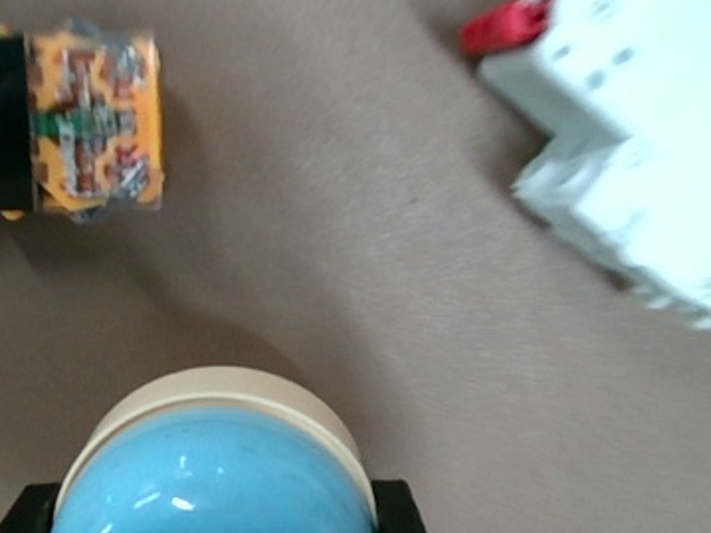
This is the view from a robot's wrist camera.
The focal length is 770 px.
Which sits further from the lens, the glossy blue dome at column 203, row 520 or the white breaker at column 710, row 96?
the white breaker

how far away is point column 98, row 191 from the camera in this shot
13.6cm

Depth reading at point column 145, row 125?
13.6cm

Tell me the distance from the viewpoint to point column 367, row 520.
13.3cm

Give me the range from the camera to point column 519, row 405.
18.5cm

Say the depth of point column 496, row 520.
19.0cm

